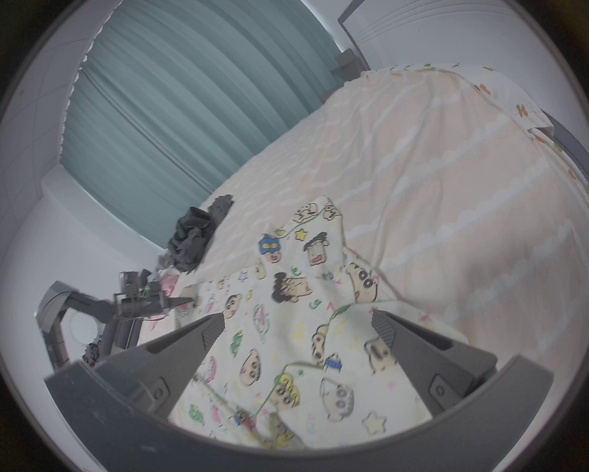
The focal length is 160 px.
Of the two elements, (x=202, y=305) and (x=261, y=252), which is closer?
(x=261, y=252)

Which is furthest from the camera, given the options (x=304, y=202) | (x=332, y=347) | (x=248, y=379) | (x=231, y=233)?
(x=231, y=233)

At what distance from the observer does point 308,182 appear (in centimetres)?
35.7

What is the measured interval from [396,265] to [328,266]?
8.0cm

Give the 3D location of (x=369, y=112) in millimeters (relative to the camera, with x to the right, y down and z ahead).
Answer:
(148, -241, 243)

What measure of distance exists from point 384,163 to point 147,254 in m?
2.920

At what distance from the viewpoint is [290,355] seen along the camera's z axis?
0.160 meters

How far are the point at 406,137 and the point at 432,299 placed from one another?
8.12 inches

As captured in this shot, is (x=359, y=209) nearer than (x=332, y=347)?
No

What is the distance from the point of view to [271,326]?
0.185 metres

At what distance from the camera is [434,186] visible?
142 millimetres

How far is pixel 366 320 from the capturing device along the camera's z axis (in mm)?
125

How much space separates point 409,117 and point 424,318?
0.255 meters

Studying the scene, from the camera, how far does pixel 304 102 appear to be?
1053 mm

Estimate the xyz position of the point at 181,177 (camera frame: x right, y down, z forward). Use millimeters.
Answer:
(-1186, -617, 1399)

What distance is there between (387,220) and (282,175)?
16.14 inches

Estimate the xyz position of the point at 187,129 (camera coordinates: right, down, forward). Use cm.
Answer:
(-94.6, -95.0, 108.2)

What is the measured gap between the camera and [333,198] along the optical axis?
0.279 m

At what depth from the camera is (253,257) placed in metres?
0.332

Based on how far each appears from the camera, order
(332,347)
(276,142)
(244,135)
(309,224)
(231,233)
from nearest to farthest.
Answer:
(332,347) < (309,224) < (231,233) < (276,142) < (244,135)

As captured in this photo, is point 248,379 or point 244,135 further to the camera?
point 244,135

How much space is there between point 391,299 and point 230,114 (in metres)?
1.544

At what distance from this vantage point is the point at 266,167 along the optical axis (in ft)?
2.322
